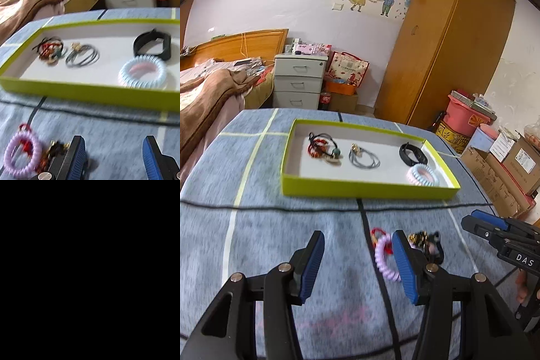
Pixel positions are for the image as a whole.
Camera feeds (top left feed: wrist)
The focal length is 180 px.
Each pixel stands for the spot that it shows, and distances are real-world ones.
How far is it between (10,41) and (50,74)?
251 millimetres

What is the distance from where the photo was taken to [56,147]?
0.562ft

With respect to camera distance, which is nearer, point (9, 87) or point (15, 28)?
point (9, 87)

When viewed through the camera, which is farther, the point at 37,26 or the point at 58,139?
the point at 37,26

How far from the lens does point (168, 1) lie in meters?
1.307

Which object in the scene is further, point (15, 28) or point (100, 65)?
point (15, 28)

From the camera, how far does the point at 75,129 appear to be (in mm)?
193

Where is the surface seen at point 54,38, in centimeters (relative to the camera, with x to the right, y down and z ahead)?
(-6.7, -9.4, 32.7)

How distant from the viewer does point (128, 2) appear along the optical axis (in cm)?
127.9

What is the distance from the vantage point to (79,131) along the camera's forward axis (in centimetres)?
19.1

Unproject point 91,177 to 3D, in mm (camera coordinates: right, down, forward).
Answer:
(0, 78, 151)

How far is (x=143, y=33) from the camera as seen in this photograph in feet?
0.847

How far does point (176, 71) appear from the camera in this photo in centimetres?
21.0

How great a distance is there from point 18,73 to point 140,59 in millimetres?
211

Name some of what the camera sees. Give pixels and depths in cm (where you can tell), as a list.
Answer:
- black band [152, 43]
- green-rimmed white tray [90, 93]: 20.0 cm
- grey hair tie [83, 57]
- red tie [27, 147]
- pale blue coil [144, 73]: 22.0 cm

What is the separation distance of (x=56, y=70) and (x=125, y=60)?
10.6 cm

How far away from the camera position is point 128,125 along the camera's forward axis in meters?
0.179

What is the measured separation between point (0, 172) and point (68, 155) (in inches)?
5.37
